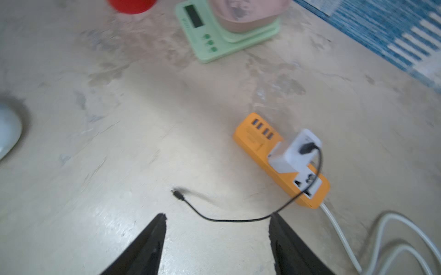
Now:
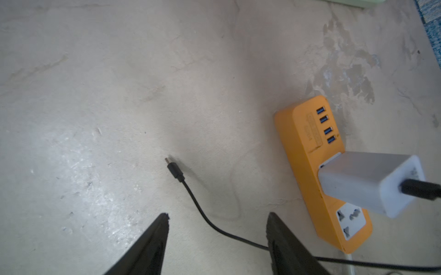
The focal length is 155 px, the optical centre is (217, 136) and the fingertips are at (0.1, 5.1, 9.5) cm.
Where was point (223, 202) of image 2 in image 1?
[217, 204]
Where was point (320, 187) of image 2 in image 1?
[273, 169]
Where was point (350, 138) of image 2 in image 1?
[297, 125]
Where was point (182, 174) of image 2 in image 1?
[182, 196]
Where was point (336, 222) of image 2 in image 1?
[296, 189]
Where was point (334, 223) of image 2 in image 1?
[295, 190]
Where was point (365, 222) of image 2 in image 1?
[321, 181]
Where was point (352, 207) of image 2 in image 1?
[305, 174]
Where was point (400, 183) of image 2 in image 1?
[299, 149]
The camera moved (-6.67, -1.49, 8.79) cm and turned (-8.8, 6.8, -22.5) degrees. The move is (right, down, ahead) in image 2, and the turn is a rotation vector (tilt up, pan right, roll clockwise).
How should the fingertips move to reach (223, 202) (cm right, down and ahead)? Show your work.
Match in image 1: (217, 204)
Lens distortion: small
Corrected for the turn = (217, 204) rotated by (8.8, -6.8, 22.5) degrees = (179, 170)
Parallax in x = 179 − 223 = -44 px
Pixels from centre = 179 − 217 = -38 px
Depth = (focal length × move right − pixels from centre × move ahead) / parallax = (155 × (-6.67) − (-38) × 8.79) / (-44) = (-1033.85 − (-334.02)) / (-44) = -699.83 / (-44) = 15.9 cm
Right of the camera ≈ 0.6 cm
Down from the camera ≈ 6.3 cm
From the fingertips = (right, down, depth) − fingertips = (0.6, 6.3, 15.9) − (0.1, 5.1, 9.5) = (0.5, 1.2, 6.4) cm
Would closing now pinch that exact spot? no
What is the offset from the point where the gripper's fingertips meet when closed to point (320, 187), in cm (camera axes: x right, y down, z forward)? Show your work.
Match in image 1: (273, 169)
Lens distortion: small
Corrected for the turn = (273, 169) rotated by (8.8, -6.8, 22.5) degrees = (241, 159)
Parallax in x = 241 − 320 = -79 px
Pixels from centre = 241 − 217 = 24 px
Depth = (focal length × move right − pixels from centre × move ahead) / parallax = (155 × (-6.67) − 24 × 8.79) / (-79) = (-1033.85 − 210.96) / (-79) = -1244.81 / (-79) = 15.8 cm
Right of the camera ≈ 10.5 cm
Down from the camera ≈ 4.8 cm
From the fingertips = (right, down, depth) − fingertips = (10.5, 4.8, 15.8) − (0.1, 5.1, 9.5) = (10.4, -0.3, 6.3) cm
Would closing now pinch that exact spot? no
